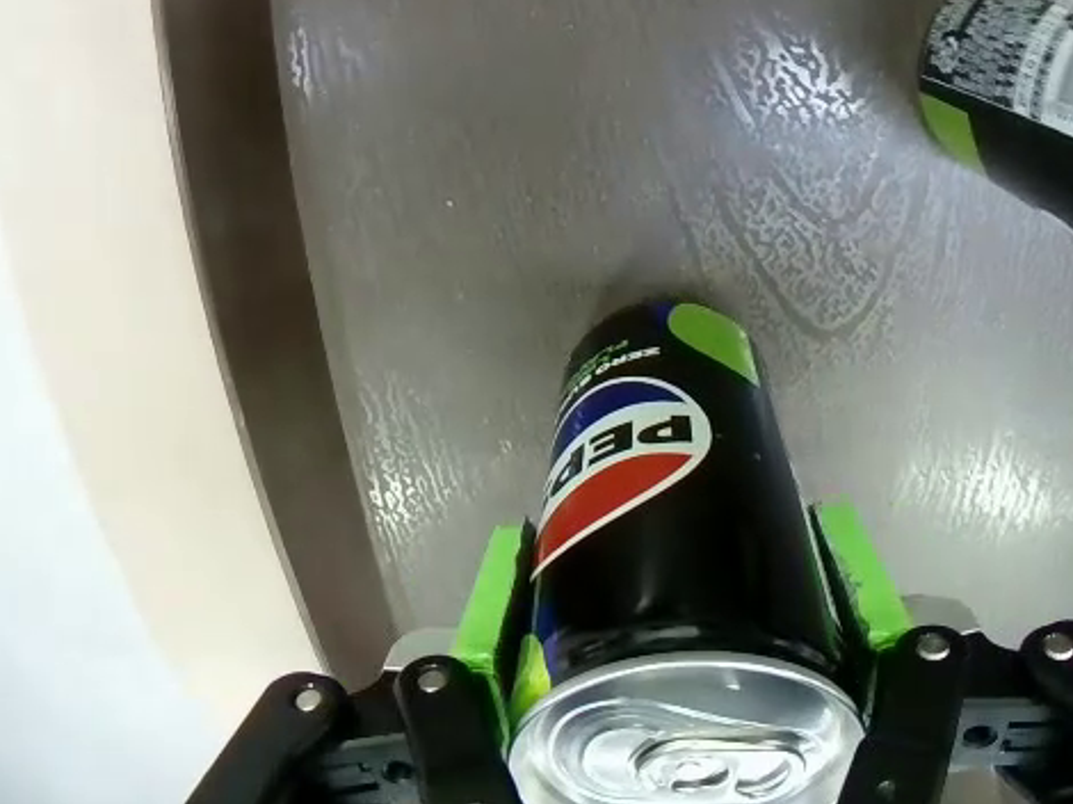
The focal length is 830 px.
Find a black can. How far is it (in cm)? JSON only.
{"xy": [688, 706], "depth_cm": 9.5}
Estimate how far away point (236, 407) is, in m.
0.19
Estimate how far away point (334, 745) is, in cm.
8.7
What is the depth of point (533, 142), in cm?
19.1
